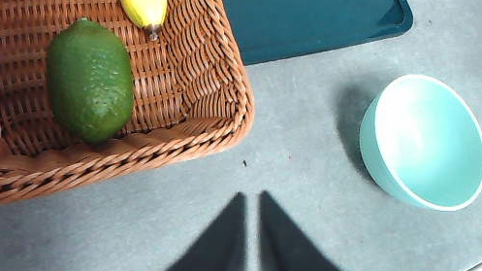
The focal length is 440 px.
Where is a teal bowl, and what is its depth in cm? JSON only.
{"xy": [422, 137], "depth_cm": 44.7}
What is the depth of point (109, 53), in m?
0.289
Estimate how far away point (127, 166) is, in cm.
26.9
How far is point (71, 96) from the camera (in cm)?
27.7
